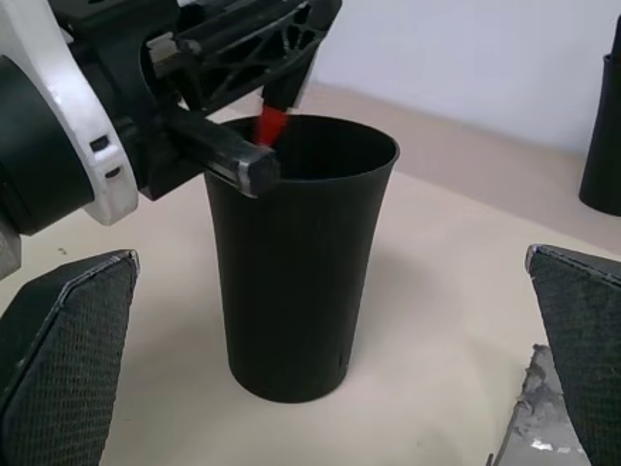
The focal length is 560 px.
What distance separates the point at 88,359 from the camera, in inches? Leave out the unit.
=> 3.0
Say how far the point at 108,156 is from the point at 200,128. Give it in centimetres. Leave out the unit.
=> 2.5
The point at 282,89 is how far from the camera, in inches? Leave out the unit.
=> 7.8
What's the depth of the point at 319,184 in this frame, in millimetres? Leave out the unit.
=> 176
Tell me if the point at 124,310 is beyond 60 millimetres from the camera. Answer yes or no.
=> yes
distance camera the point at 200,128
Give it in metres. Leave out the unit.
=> 0.148
